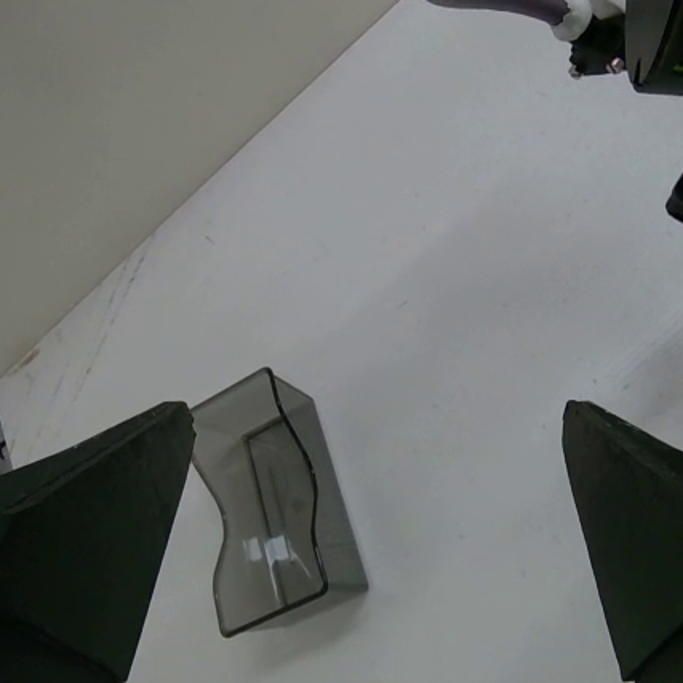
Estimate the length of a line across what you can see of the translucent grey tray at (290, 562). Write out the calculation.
True size ≈ 16.9 cm
Edges: (230, 388), (298, 620)
Apparent size = √((298 - 230)² + (620 - 388)²) = 242 px
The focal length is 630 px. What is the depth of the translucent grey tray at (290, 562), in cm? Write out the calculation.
Distance from the camera = focal length × true size / apparent size = 630 × 16.9 / 242 = 44.0 cm
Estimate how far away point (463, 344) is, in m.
0.454
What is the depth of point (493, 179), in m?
0.491
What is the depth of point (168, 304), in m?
0.595
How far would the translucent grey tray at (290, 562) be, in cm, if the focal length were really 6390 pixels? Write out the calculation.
Distance from the camera = focal length × true size / apparent size = 6390 × 16.9 / 242 = 446.2 cm
